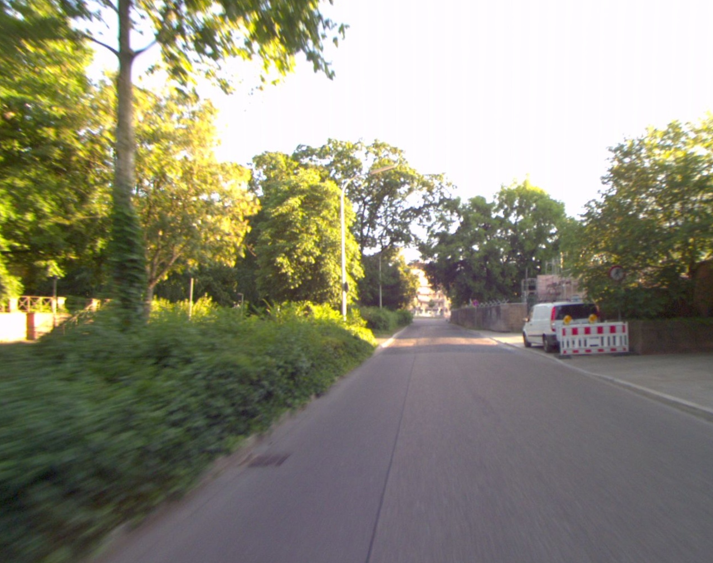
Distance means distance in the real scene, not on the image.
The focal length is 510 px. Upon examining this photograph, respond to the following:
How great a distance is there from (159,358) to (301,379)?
267 centimetres

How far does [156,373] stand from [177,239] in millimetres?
10953

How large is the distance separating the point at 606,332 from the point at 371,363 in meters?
7.83

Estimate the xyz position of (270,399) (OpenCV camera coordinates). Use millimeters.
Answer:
(-1166, 1706, 7382)

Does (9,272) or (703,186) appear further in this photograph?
(9,272)

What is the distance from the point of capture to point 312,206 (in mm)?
40021

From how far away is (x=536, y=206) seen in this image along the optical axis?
203 feet

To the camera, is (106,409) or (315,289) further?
(315,289)

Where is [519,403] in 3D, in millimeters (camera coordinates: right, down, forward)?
(3127, 2292, 9076)

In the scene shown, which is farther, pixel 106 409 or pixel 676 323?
pixel 676 323

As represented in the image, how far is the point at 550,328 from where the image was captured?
17237 mm

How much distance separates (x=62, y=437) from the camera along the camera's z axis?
3.93 meters

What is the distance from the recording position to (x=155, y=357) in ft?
22.4

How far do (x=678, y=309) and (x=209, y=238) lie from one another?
1775 cm

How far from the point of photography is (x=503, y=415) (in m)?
8.03

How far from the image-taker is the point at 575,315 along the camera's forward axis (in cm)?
1959

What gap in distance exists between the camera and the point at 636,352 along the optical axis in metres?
15.4

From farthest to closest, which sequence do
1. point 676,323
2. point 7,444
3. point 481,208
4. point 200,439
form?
point 481,208
point 676,323
point 200,439
point 7,444

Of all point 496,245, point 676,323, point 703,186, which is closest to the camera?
point 703,186

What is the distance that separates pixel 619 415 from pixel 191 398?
6.72 metres

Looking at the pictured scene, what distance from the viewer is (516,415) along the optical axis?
8.01m

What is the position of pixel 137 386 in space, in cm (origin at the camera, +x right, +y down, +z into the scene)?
(-245, 122, 612)

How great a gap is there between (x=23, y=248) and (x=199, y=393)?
730 inches
